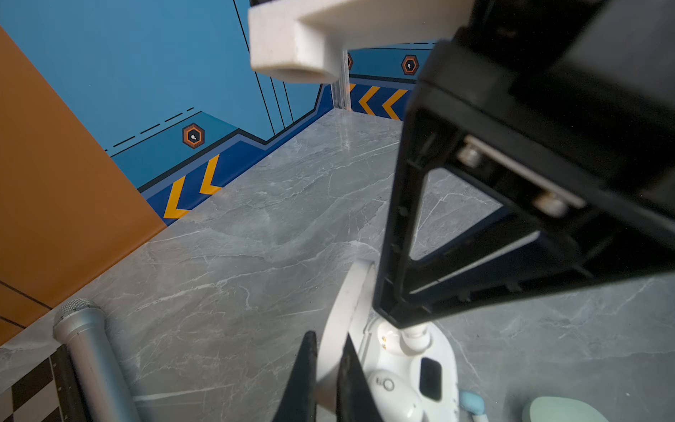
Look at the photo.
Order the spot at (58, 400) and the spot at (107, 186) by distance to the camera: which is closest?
the spot at (58, 400)
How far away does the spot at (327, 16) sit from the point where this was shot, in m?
0.079 m
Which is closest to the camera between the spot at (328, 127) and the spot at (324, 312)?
the spot at (324, 312)
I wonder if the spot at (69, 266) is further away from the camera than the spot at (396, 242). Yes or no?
yes
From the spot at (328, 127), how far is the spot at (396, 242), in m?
0.620 m
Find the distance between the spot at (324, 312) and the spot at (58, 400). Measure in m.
0.290 m
